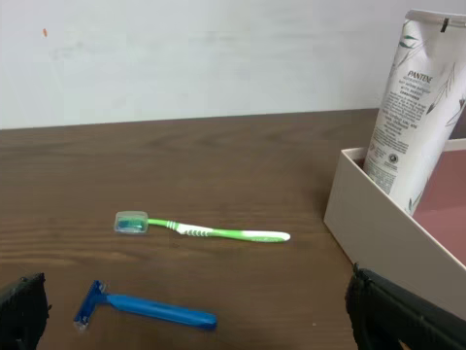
distance from camera to the tube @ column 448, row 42 (mm) ... 210
distance from fingertips to the toothbrush @ column 133, row 222 (mm) ... 257
the tube above/below tool axis (wrist cam) (mm; positive means down) ... -60
the tube L-R distance from jaws (mm; count left as positive) ... -174
